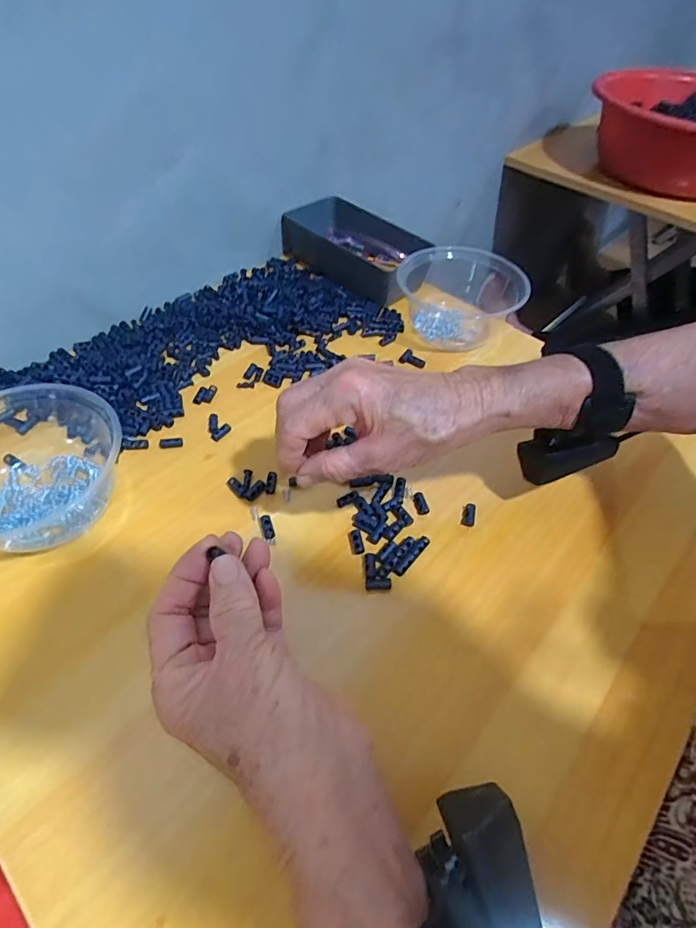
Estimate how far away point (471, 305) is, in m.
0.498
